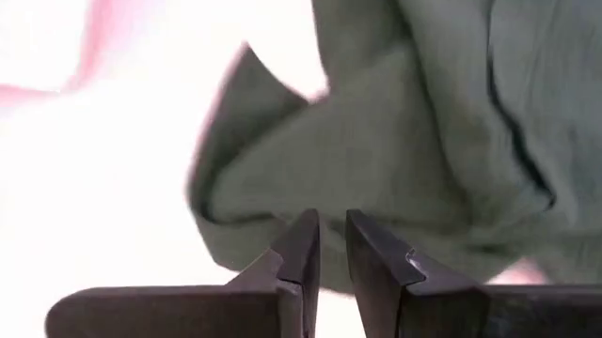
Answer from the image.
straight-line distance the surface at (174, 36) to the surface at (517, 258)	279mm
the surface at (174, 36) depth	225mm
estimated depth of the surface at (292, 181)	201mm
